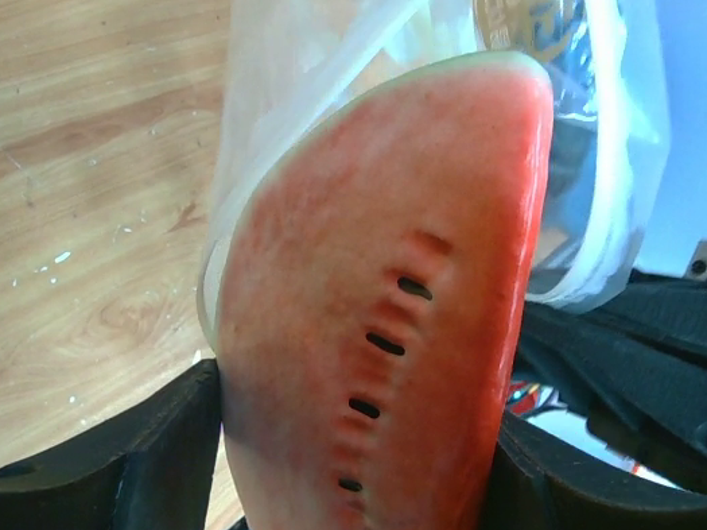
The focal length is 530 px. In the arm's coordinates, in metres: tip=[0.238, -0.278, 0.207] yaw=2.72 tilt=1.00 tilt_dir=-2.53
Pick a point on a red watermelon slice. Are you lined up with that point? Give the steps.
Red watermelon slice: pixel (381, 345)
Spot straight below the gripper: (121, 319)
Gap right in the image ≈ -0.027 m, after correcting for the viewing angle (in raw pixels, the point is right of the landing spot)
Gap up in the image ≈ 0.015 m, after correcting for the viewing angle (in raw pixels, the point is below the landing spot)
Image right, in the arm's axes = (cos(yaw), sin(yaw)) = (cos(2.72), sin(2.72)) = (-0.912, 0.409)
Image up, in the arm's axes = (-sin(yaw), cos(yaw)) = (-0.409, -0.912)
Move = gap right × image right + gap up × image up = -0.027 × (-0.912, 0.409) + 0.015 × (-0.409, -0.912) = (0.018, -0.025) m
Target = tip + move = (0.238, -0.278) + (0.018, -0.025) = (0.256, -0.303) m
Distance to move = √(0.018² + (-0.025)²) = 0.031 m
Lined up (within 0.02 m)? 0.031 ≥ 0.02, so no
